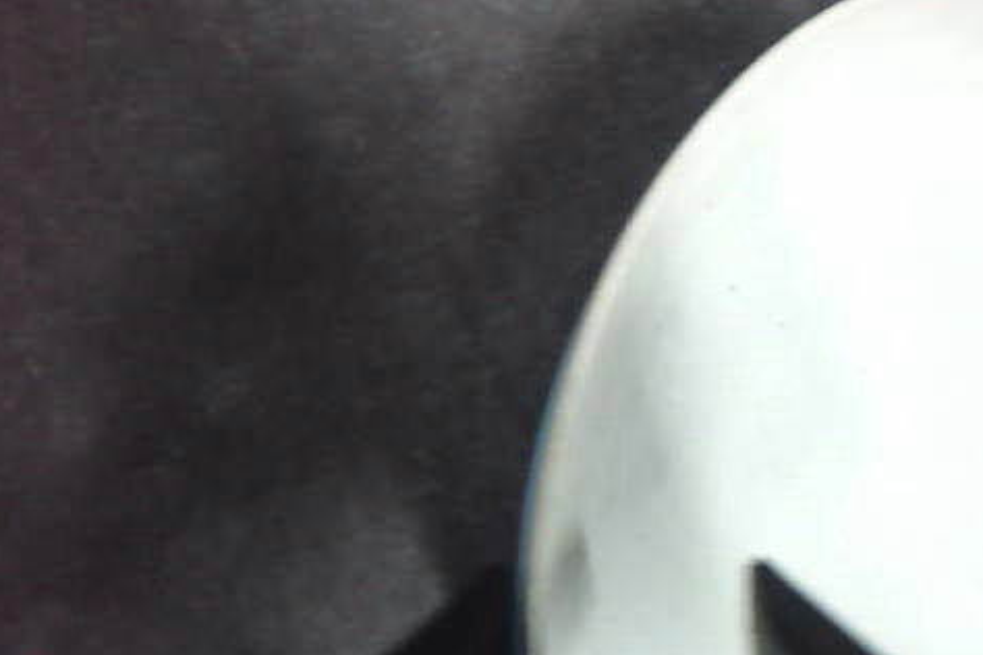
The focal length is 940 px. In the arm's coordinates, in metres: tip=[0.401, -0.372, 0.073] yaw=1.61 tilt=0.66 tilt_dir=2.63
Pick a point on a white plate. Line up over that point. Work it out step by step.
White plate: at (930, 343)
Spot straight below the gripper: (586, 585)
Offset right in the picture ≈ 0.073 m
Offset up in the picture ≈ 0.045 m
Picture right, in the arm's axes = (cos(yaw), sin(yaw)) = (cos(1.61), sin(1.61)) = (-0.039, 0.999)
Picture up, in the arm's axes = (-sin(yaw), cos(yaw)) = (-0.999, -0.039)
Move = offset right · picture right + offset up · picture up = 0.073 · (-0.039, 0.999) + 0.045 · (-0.999, -0.039) = (-0.048, 0.071) m
Goal = tip + move = (0.401, -0.372) + (-0.048, 0.071) = (0.353, -0.301) m
Distance to move = √((-0.048)² + 0.071²) = 0.086 m
Lined up before moving (within 0.02 m)? 0.086 ≥ 0.02, so no
